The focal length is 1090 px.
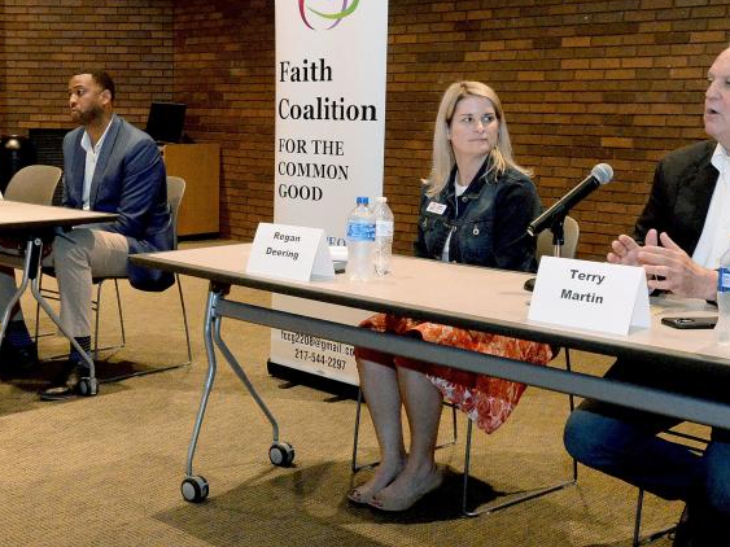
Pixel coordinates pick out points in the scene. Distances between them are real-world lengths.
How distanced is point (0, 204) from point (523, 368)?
2811mm

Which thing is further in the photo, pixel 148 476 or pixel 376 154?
pixel 376 154

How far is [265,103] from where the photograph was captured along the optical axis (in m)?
8.99

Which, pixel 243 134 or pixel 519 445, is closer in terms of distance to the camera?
pixel 519 445

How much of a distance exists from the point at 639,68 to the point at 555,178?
89cm

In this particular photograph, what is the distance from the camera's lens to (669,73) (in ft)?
21.5

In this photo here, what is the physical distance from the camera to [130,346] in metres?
5.11

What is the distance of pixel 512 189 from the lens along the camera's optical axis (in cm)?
316

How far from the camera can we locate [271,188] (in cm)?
917

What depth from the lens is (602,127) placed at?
6.91 m

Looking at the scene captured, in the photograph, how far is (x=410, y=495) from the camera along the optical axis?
10.3 ft

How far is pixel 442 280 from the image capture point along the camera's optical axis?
2799 mm

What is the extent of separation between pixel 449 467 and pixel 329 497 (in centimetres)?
51

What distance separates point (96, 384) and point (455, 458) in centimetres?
150

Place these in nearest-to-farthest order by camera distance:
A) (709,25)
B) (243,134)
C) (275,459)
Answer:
(275,459) < (709,25) < (243,134)

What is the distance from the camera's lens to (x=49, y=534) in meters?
2.86

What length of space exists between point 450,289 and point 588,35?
15.4ft

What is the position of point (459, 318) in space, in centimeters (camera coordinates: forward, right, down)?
(227, 19, 9)

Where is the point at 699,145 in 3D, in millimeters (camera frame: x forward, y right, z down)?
(2784, 825, -314)

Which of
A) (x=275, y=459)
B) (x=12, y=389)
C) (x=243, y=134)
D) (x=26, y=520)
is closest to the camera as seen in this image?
(x=26, y=520)

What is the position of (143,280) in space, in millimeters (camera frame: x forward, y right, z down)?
(4404, -907, 29)

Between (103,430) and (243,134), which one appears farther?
(243,134)

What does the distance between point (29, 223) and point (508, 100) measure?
4.26m
